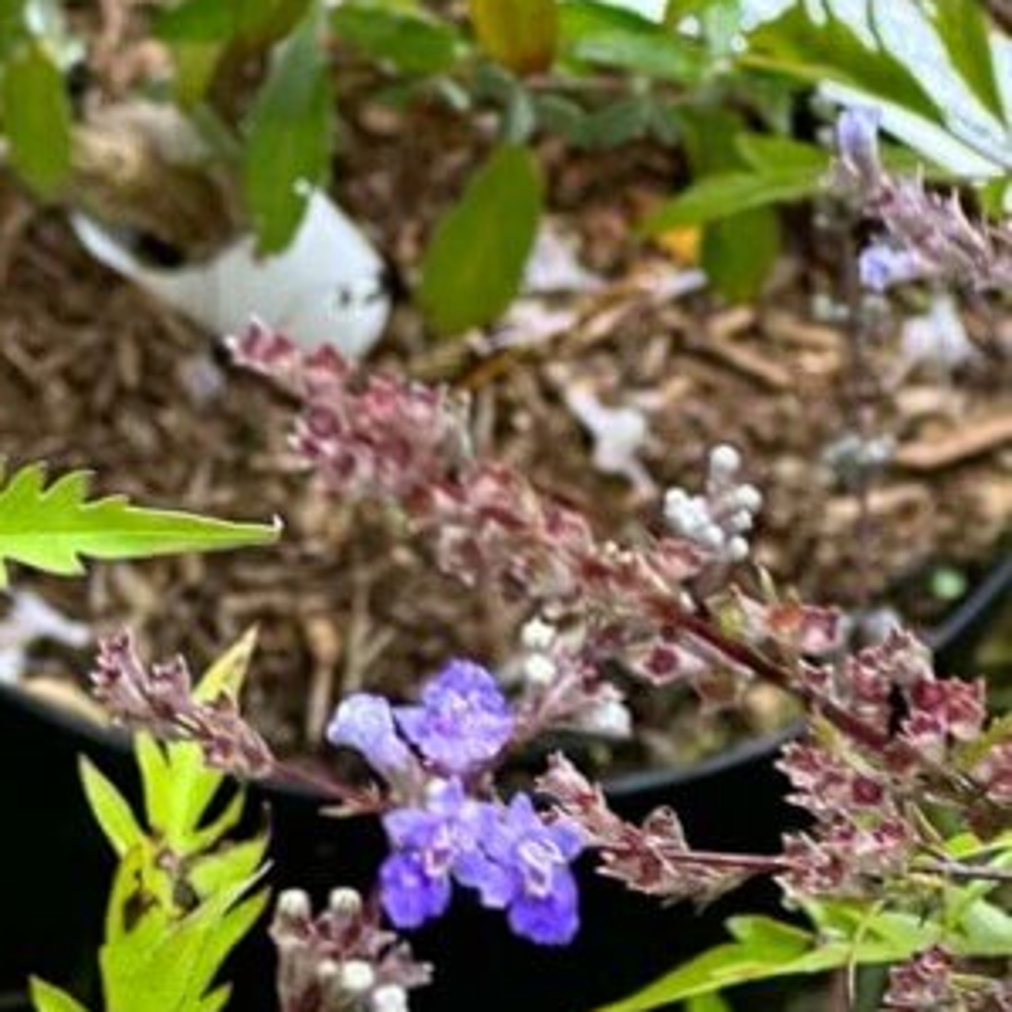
### How wide is the white plant tag at (269, 282), for grasping purposes in inches? Tell me briefly.
Around 0.9 inches across.

### i need the depth for the white plant tag at (269, 282)
Use inches. Tell me briefly.
31.3 inches or so.

